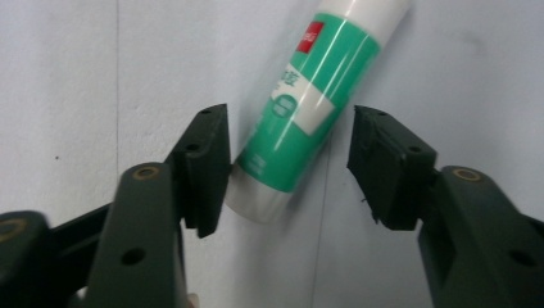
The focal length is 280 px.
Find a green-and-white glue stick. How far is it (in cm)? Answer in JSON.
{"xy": [352, 27], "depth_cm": 8.3}
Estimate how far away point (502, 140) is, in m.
0.11
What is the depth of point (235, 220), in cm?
12.5
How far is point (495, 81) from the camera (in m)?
0.10
